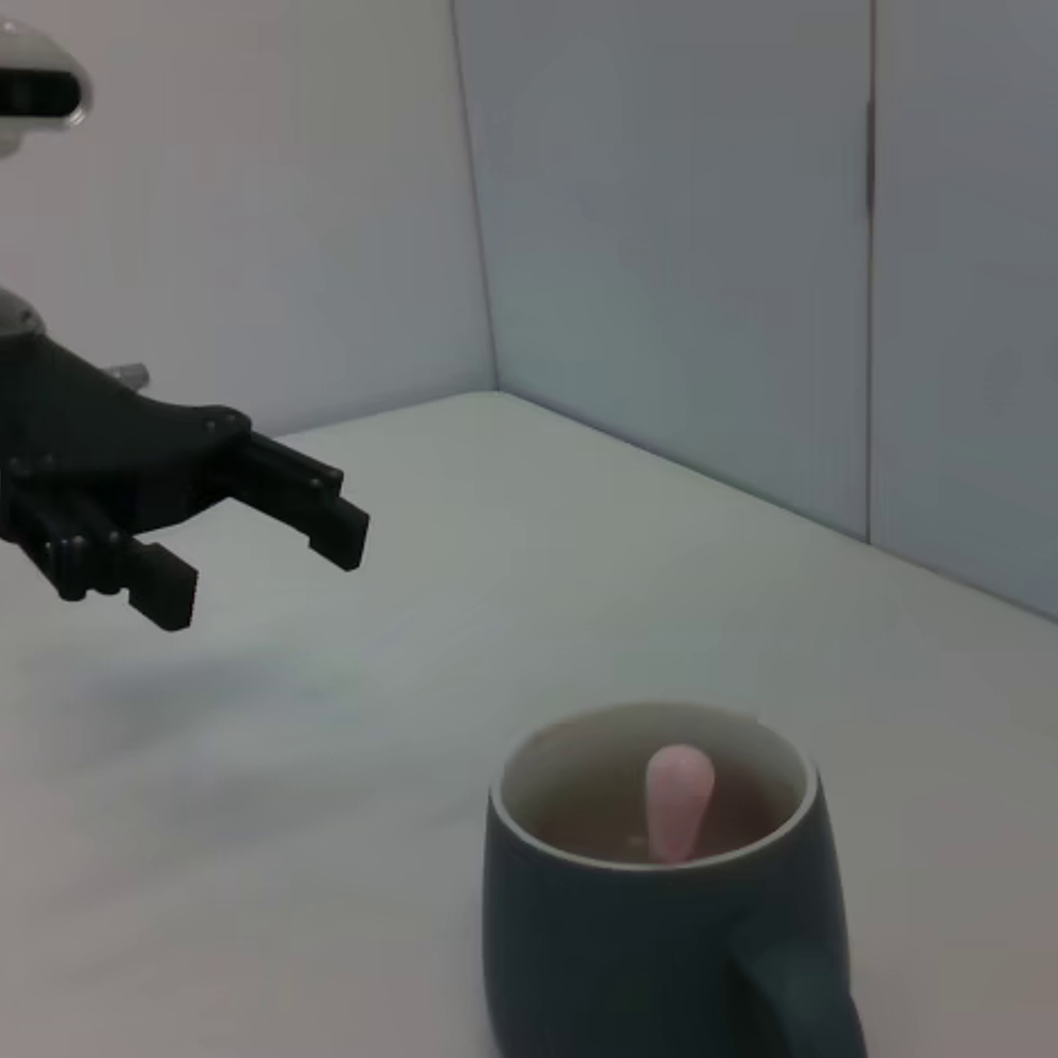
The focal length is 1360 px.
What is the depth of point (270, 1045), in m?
0.387
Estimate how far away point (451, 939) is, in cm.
42.3
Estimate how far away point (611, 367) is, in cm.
84.6
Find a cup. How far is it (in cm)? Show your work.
Position in the image: (654, 950)
Endpoints: (484, 894), (842, 894)
Apparent span = 842 - 484 = 358 px
True span ≈ 8.6 cm
Depth = focal length × true span / apparent span = 1360 × 8.6 / 358 = 32.7 cm
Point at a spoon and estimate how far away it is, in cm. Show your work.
Position in the image: (679, 794)
Endpoints: (647, 803), (708, 803)
Apparent span = 708 - 647 = 61 px
True span ≈ 1.6 cm
Depth = focal length × true span / apparent span = 1360 × 1.6 / 61 = 35.7 cm
